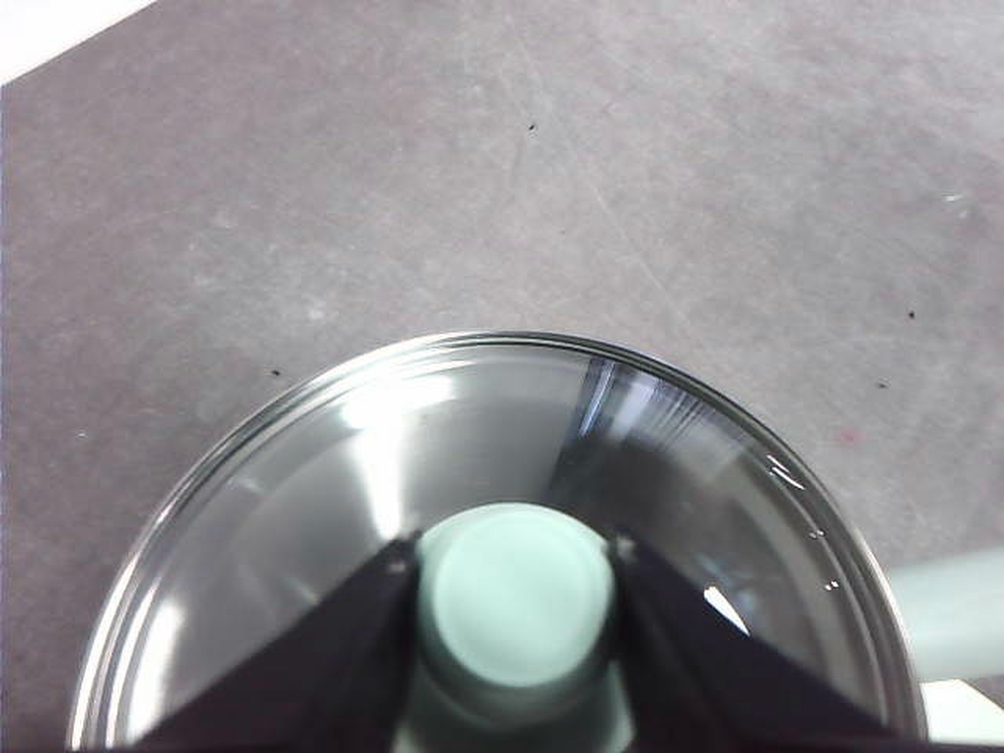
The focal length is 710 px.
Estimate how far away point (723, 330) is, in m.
0.367
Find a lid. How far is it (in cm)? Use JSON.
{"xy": [427, 430], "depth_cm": 17.4}
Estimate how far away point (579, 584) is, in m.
0.101
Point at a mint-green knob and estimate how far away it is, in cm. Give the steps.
Position in the image: (518, 581)
Edges: (419, 614), (607, 614)
Size in pixels = 607 − 419 = 188 px
Real size ≈ 2.6 cm
Depth = focal length × real size ÷ size in pixels = 710 × 2.6 ÷ 188 = 9.8 cm
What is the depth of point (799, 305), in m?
0.377
